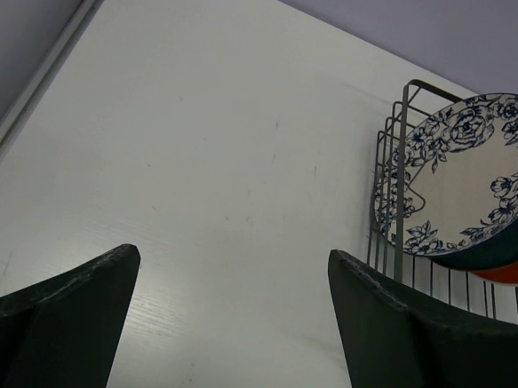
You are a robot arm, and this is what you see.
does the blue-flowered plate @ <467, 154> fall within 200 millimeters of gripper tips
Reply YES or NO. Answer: NO
